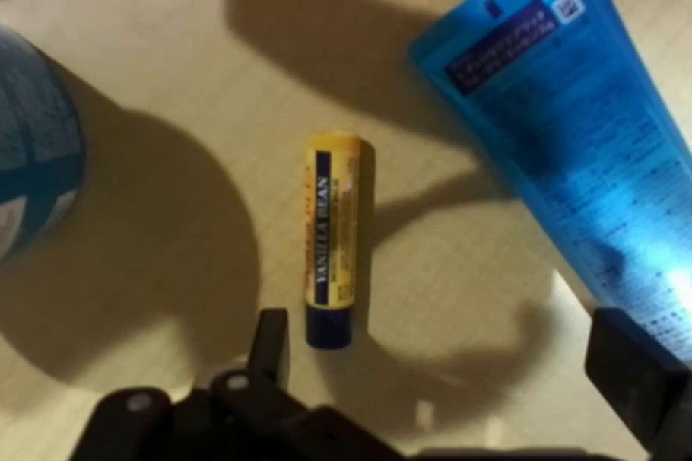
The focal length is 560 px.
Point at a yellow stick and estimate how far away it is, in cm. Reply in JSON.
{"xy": [331, 235], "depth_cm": 16.5}
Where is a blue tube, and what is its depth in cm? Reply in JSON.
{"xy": [596, 178], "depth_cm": 15.5}
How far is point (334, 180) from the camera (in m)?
0.16
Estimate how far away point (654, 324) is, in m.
0.16
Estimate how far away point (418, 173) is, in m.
0.17
